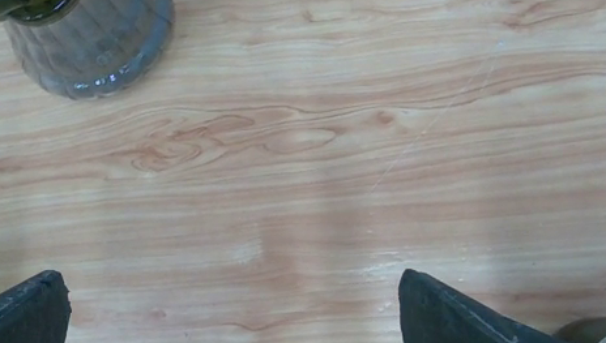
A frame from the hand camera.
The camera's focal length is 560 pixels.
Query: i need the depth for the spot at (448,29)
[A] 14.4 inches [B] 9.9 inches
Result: A
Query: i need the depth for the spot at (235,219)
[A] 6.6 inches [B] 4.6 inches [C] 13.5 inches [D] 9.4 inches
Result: C
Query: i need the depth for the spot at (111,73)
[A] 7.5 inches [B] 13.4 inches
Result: B
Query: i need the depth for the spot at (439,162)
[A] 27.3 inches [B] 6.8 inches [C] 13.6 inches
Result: C
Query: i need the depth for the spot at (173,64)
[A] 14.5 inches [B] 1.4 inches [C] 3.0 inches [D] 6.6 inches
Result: A
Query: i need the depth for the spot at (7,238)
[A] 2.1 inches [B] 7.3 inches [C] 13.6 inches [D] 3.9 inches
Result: C
